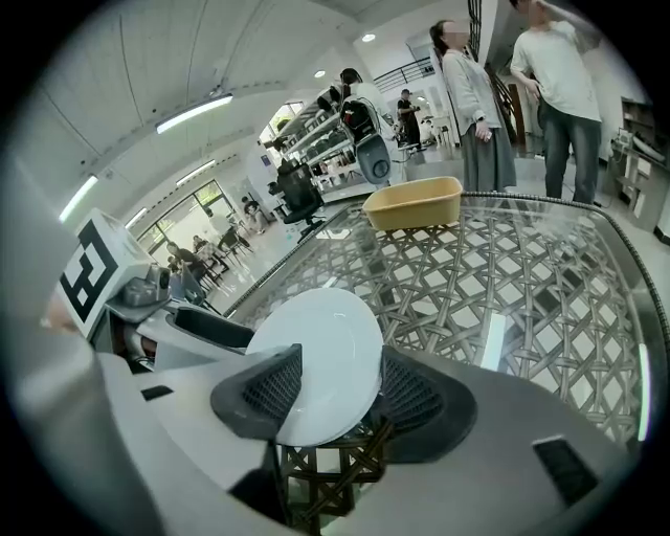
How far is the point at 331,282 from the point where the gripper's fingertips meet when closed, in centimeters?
14.6

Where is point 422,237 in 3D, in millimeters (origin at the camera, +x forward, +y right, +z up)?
(231, 134, 52)

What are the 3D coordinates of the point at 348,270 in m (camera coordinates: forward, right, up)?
(0.251, 0.016, -0.002)

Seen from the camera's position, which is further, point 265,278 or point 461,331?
point 265,278

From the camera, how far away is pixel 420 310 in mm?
151

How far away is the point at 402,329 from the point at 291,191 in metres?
2.357

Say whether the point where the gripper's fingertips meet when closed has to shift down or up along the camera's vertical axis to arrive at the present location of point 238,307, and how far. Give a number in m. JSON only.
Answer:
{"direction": "down", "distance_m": 0.028}

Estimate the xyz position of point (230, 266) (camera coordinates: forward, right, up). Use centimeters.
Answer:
(329.8, -253.2, 7.5)

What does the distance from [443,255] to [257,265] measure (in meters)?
2.865

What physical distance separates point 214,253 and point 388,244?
12.714ft

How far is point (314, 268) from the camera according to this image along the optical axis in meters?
0.297

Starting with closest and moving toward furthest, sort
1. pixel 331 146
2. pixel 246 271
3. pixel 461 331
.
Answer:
pixel 461 331
pixel 331 146
pixel 246 271

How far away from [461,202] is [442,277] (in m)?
0.198

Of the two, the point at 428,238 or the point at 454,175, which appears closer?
the point at 428,238

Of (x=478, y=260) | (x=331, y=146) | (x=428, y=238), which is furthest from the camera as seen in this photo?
(x=331, y=146)

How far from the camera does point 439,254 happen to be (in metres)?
0.191

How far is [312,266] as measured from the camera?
0.305 m

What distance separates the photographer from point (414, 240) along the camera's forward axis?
0.769 feet

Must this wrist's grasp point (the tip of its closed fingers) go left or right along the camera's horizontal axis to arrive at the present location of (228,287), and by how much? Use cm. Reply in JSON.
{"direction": "left", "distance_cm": 195.2}

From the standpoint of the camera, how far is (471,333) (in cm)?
10.9

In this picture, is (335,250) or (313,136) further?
(313,136)

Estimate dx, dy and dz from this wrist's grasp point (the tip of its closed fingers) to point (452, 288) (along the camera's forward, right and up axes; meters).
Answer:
(0.043, 0.131, 0.033)

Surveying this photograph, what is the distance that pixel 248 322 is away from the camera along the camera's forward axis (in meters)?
0.254

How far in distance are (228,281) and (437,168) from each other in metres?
4.082

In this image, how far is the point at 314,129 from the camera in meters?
2.048

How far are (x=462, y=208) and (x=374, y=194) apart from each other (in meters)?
0.173

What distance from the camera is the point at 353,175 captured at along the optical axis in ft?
10.502
